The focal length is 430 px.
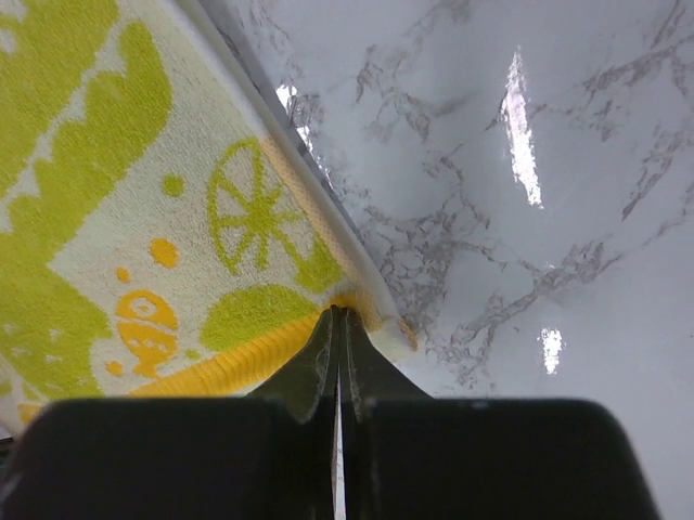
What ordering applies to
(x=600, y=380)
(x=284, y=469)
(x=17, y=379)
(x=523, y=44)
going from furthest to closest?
(x=17, y=379), (x=600, y=380), (x=523, y=44), (x=284, y=469)

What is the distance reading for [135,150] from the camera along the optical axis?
138mm

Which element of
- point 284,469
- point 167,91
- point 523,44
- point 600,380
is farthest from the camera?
point 600,380

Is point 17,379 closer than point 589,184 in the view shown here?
No

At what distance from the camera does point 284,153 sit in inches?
5.05

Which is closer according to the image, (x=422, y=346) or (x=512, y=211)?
(x=512, y=211)

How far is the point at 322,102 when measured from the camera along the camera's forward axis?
0.123 meters

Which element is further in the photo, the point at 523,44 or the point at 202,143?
the point at 202,143

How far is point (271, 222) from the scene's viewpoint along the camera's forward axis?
0.141m

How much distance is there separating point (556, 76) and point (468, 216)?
0.044 m

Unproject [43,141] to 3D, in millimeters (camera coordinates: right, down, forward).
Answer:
(-102, -41, 142)

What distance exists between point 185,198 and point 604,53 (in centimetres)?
12.8

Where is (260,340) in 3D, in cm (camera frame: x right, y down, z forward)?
(-3.3, 3.1, 16.7)

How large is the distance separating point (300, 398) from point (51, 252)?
14.2cm

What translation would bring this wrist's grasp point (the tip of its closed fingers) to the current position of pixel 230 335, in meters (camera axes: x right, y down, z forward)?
(-0.044, 0.009, 0.021)

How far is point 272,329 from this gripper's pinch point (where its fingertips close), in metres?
0.030

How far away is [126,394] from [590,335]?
20.1cm

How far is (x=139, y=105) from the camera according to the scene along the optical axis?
5.12 inches

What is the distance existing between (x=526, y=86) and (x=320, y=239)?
7.4 centimetres

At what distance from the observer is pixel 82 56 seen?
126 millimetres

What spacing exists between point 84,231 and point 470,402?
0.165m

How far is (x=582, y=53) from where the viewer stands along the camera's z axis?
0.104 meters

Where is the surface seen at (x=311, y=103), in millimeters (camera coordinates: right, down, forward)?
(-10, -46, 124)

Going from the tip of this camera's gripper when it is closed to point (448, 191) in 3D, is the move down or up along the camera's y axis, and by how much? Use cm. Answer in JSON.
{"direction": "up", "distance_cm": 4.2}

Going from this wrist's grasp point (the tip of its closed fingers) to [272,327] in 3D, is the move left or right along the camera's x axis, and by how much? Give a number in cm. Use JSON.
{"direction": "left", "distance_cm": 2.6}

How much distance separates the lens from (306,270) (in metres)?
0.146

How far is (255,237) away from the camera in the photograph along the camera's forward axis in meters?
0.145
